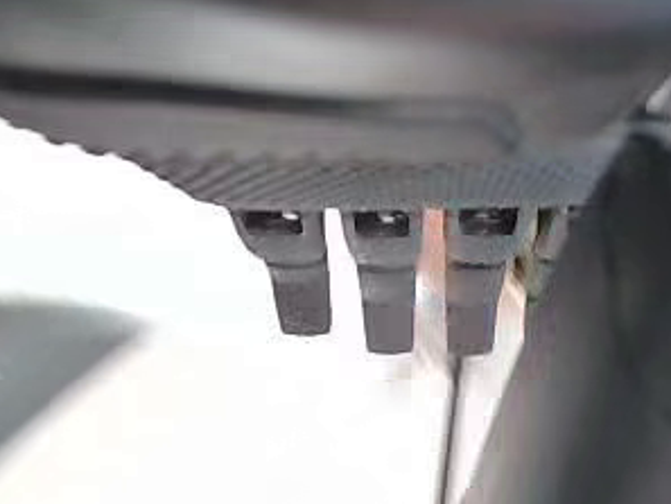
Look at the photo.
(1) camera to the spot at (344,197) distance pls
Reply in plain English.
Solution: The z-distance from the camera to the spot at (344,197) is 9.8 centimeters.
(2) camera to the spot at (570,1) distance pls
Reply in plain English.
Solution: The z-distance from the camera to the spot at (570,1) is 5.0 centimeters.
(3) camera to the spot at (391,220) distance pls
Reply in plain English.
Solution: The z-distance from the camera to the spot at (391,220) is 13.8 centimeters.
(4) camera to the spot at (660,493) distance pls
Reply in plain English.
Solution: The z-distance from the camera to the spot at (660,493) is 4.8 centimeters.
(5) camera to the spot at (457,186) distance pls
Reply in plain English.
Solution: The z-distance from the camera to the spot at (457,186) is 9.1 centimeters.
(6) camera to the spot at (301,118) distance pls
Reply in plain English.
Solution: The z-distance from the camera to the spot at (301,118) is 6.5 centimeters.
